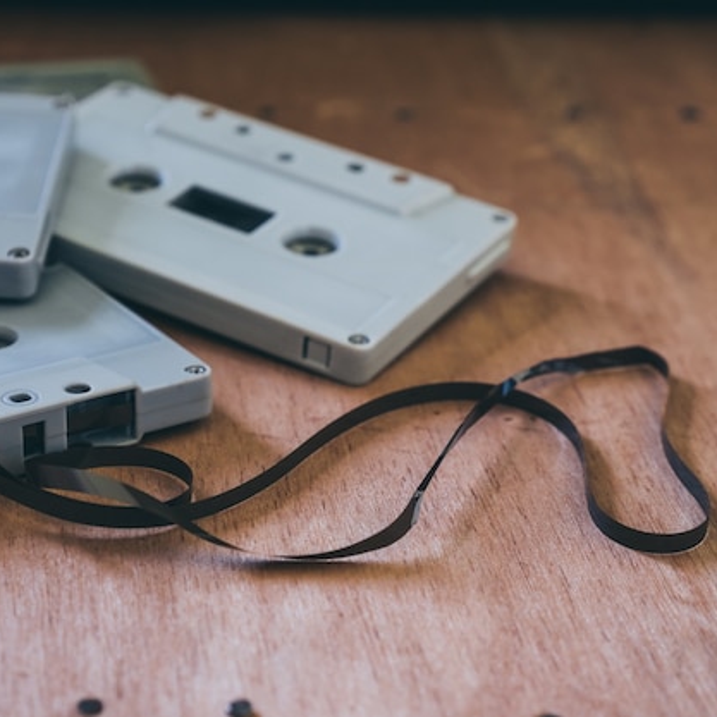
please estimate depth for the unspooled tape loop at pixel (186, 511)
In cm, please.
43.7cm, roughly.
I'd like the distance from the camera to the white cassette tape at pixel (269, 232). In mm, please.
I'd say 511mm.
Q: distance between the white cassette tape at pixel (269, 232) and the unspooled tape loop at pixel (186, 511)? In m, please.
I'd say 0.091m.
